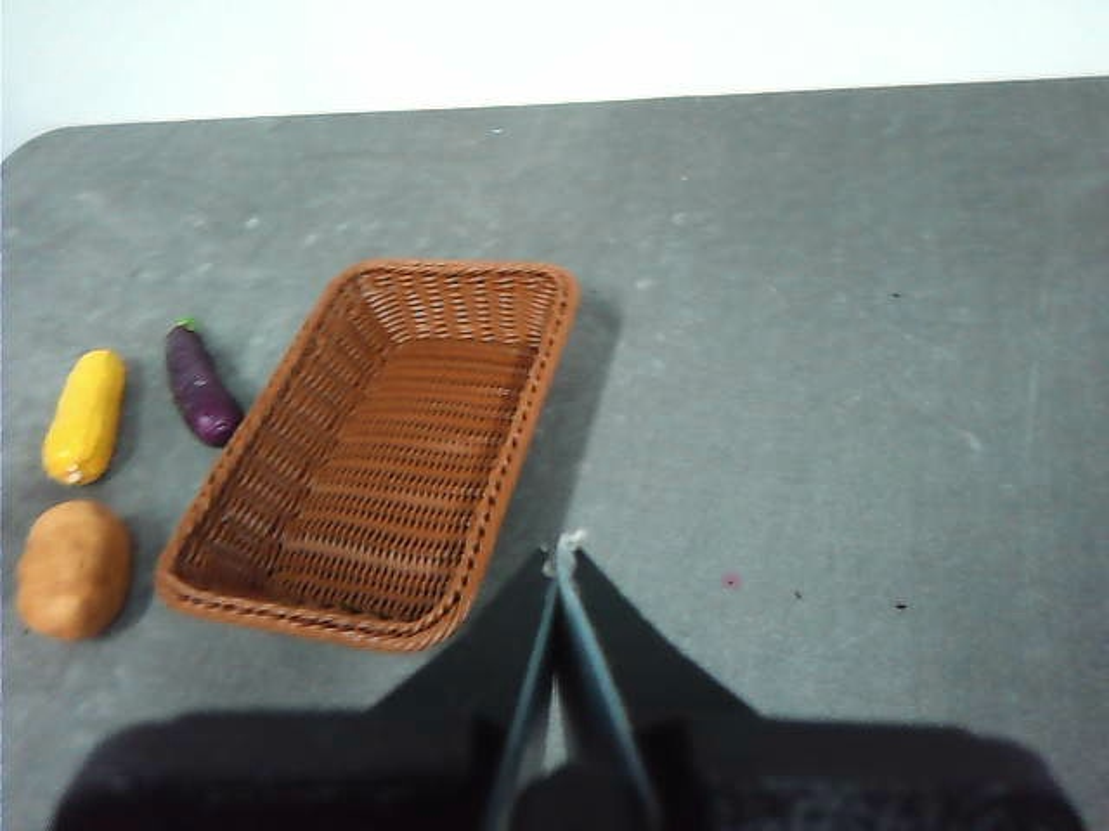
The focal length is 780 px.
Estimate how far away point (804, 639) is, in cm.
41.6
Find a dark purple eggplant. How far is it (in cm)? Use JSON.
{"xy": [210, 411], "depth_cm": 55.4}
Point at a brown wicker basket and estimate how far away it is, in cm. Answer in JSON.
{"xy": [343, 518], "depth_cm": 49.9}
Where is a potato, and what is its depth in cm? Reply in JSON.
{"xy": [75, 563], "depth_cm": 46.8}
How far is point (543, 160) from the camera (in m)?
0.738
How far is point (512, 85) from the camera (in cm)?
79.5
